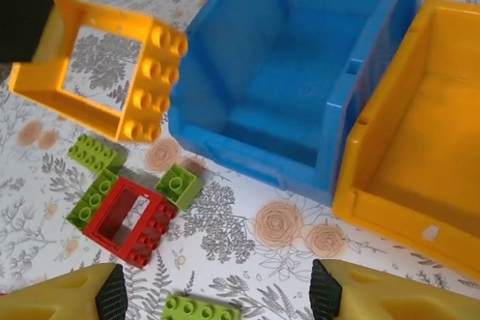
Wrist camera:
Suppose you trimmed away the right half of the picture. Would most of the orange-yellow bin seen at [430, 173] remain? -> No
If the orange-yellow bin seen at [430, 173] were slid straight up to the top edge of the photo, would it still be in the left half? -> No
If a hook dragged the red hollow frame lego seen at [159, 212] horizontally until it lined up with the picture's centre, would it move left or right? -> Right
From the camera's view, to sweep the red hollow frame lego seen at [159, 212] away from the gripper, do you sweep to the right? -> No
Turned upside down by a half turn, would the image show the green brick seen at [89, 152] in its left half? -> No
